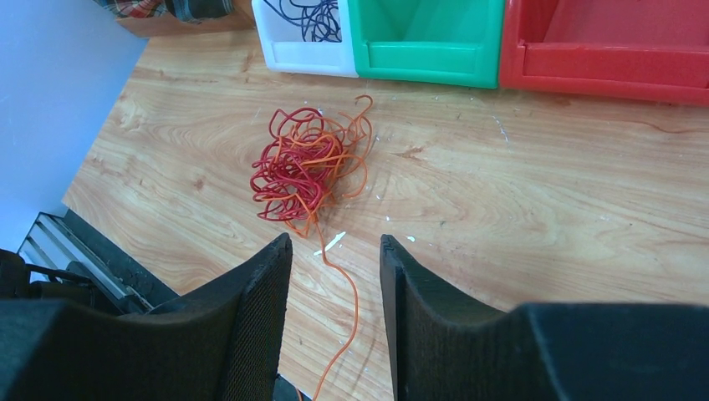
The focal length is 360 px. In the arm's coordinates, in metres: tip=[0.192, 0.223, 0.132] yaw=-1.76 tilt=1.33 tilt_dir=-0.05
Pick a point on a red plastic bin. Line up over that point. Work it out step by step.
Red plastic bin: pixel (606, 48)
Where the gripper would land: (431, 292)
Offset right in the picture ≈ 0.128 m
Offset up in the picture ≈ 0.116 m
Picture right, in the arm's axes = (cos(yaw), sin(yaw)) = (cos(-1.76), sin(-1.76)) = (-0.188, -0.982)
Picture up, in the arm's axes = (-sin(yaw), cos(yaw)) = (0.982, -0.188)
Move = offset right · picture right + offset up · picture up = 0.128 · (-0.188, -0.982) + 0.116 · (0.982, -0.188) = (0.090, -0.148) m
Goal = tip + move = (0.192, 0.223) + (0.090, -0.148) = (0.282, 0.075) m
Length of the move = √(0.090² + (-0.148)²) = 0.173 m
Lined up already (within 0.02 m)? 0.173 ≥ 0.02, so no
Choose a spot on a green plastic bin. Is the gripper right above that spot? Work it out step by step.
Green plastic bin: pixel (400, 45)
Where the gripper would land: (431, 292)
Offset right in the picture ≈ 0.009 m (measured in the arm's xy plane; from this camera angle, the point appears left of the landing spot)
Offset up in the picture ≈ 0.179 m
Picture right, in the arm's axes = (cos(yaw), sin(yaw)) = (cos(-1.76), sin(-1.76)) = (-0.188, -0.982)
Picture up, in the arm's axes = (-sin(yaw), cos(yaw)) = (0.982, -0.188)
Move = offset right · picture right + offset up · picture up = 0.009 · (-0.188, -0.982) + 0.179 · (0.982, -0.188) = (0.174, -0.042) m
Goal = tip + move = (0.192, 0.223) + (0.174, -0.042) = (0.366, 0.181) m
Length of the move = √(0.174² + (-0.042)²) = 0.179 m
Lined up (within 0.02 m)? 0.179 ≥ 0.02, so no
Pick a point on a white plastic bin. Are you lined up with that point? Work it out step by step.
White plastic bin: pixel (291, 54)
Where the gripper would land: (431, 292)
Offset right in the picture ≈ -0.105 m
Offset up in the picture ≈ 0.231 m
Picture right, in the arm's axes = (cos(yaw), sin(yaw)) = (cos(-1.76), sin(-1.76)) = (-0.188, -0.982)
Picture up, in the arm's axes = (-sin(yaw), cos(yaw)) = (0.982, -0.188)
Move = offset right · picture right + offset up · picture up = -0.105 · (-0.188, -0.982) + 0.231 · (0.982, -0.188) = (0.247, 0.060) m
Goal = tip + move = (0.192, 0.223) + (0.247, 0.060) = (0.439, 0.283) m
Length of the move = √(0.247² + 0.060²) = 0.254 m
Lined up (within 0.02 m)? 0.254 ≥ 0.02, so no
